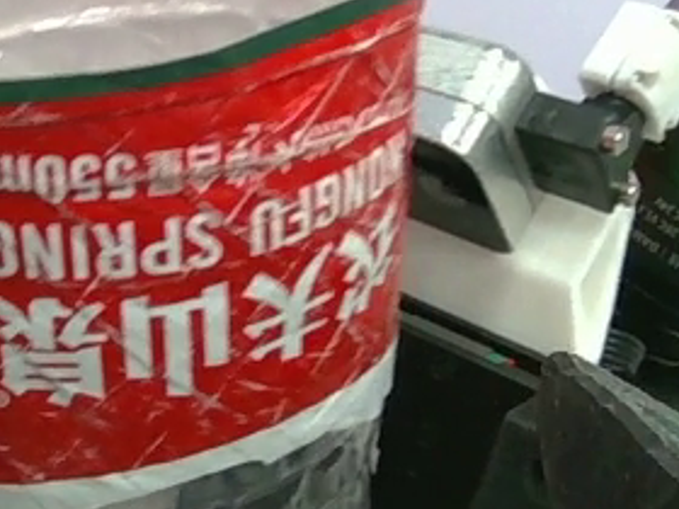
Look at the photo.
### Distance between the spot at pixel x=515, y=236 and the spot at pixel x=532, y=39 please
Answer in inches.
about 24.8 inches

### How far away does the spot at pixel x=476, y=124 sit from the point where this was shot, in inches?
about 7.2 inches

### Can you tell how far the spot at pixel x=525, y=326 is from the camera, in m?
about 0.205 meters

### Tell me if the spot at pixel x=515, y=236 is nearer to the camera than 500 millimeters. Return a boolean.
true

